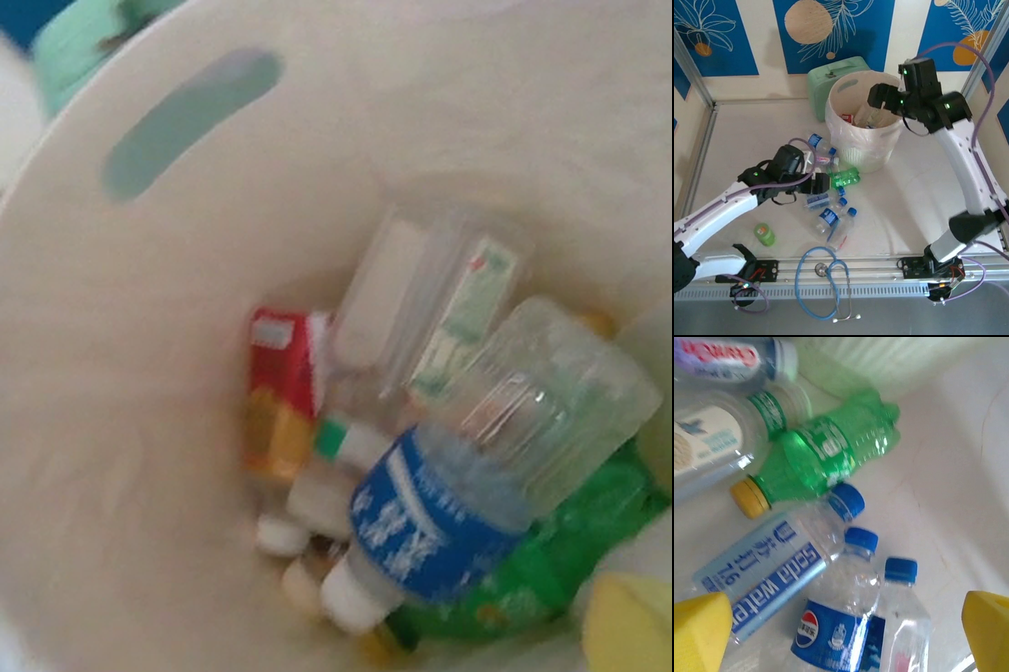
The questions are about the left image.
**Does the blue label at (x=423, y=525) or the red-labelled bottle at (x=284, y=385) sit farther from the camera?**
red-labelled bottle

